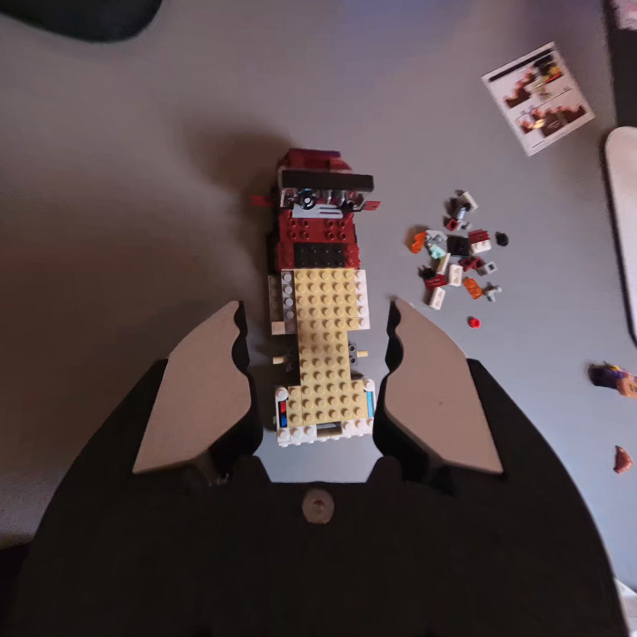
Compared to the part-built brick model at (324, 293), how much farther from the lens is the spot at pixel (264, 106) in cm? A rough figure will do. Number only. 3
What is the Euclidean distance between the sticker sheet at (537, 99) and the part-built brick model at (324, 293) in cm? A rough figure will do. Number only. 29
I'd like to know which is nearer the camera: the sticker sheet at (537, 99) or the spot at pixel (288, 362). spot at pixel (288, 362)
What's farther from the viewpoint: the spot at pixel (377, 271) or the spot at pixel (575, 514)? spot at pixel (377, 271)
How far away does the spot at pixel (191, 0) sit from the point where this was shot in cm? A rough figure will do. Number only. 20
